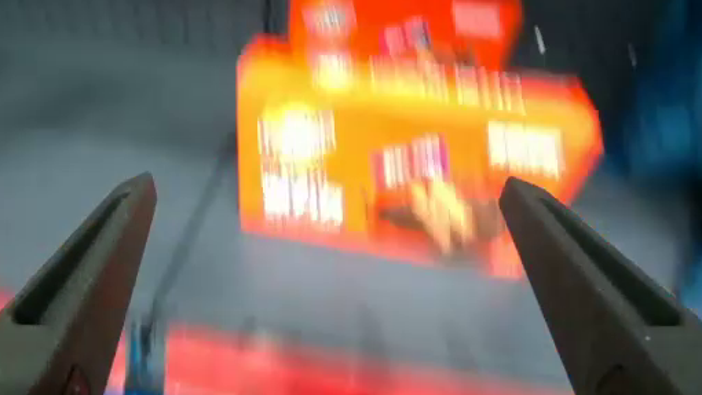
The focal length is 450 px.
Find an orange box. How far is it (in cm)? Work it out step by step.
Position in the image: (364, 13)
Opposite edges: (291, 7), (520, 25)
Size in pixels = √((520 − 291)² + (25 − 7)²) = 230 px
True size ≈ 18.9 cm
Depth = focal length × true size ÷ size in pixels = 450 × 18.9 ÷ 230 = 37.0 cm
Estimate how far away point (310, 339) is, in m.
0.237
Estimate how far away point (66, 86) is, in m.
0.406
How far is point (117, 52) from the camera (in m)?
0.460
